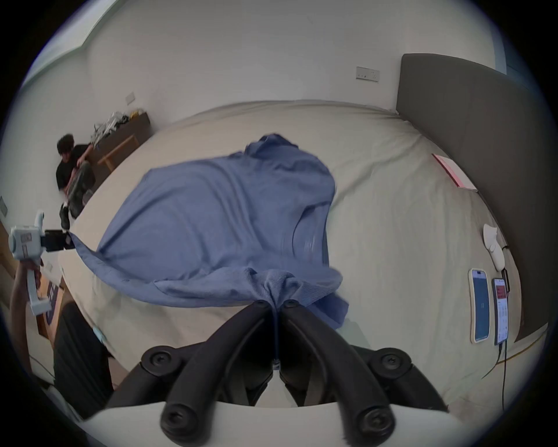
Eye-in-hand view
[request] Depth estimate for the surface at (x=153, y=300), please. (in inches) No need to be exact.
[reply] Around 7 in
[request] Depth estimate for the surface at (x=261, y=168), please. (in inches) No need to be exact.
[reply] Around 16 in
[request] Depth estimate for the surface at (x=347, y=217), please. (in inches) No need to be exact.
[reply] Around 12 in
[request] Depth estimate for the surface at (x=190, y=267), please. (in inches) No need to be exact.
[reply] Around 10 in
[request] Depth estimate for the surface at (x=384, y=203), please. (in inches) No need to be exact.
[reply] Around 12 in
